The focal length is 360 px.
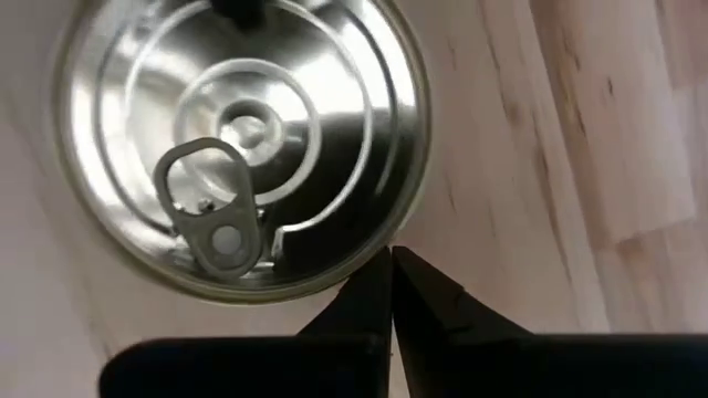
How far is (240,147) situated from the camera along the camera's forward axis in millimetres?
122

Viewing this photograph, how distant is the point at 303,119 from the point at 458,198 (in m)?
0.061

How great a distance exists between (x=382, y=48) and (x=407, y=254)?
0.231 feet

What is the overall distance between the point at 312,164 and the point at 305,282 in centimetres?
4.2

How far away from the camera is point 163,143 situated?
12.0 centimetres

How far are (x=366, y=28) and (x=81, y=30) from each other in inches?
3.64

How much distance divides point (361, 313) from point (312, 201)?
2.62 inches

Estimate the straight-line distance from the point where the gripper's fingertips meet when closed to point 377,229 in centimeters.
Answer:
2.1

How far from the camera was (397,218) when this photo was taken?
128 mm

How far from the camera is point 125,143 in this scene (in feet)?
0.393

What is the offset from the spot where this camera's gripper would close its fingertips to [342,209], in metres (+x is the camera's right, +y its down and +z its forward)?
(-0.017, -0.015, 0.018)

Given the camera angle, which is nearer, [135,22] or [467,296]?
[467,296]

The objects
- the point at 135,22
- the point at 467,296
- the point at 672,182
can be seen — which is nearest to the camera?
the point at 467,296

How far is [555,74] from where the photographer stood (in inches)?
5.03

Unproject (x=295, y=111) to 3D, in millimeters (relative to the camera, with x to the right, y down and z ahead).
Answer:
(-22, -30, 122)

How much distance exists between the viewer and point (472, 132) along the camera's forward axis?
12.8cm

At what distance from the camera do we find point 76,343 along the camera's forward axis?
12.5cm

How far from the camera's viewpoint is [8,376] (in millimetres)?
124

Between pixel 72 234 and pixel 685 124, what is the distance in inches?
8.82

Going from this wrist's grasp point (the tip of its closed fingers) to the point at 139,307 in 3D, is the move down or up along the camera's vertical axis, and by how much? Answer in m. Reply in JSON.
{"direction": "down", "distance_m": 0.020}

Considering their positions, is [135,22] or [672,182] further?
[672,182]

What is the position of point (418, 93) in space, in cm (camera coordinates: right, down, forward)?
(2.0, -3.7, 12.4)

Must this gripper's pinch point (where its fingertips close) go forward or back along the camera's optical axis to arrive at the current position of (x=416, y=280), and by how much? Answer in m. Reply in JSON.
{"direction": "back", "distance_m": 0.029}

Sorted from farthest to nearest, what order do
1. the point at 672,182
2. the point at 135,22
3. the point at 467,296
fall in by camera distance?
the point at 672,182
the point at 135,22
the point at 467,296

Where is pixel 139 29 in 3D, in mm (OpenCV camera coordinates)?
(-72, -55, 115)

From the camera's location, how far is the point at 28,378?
12.5 centimetres
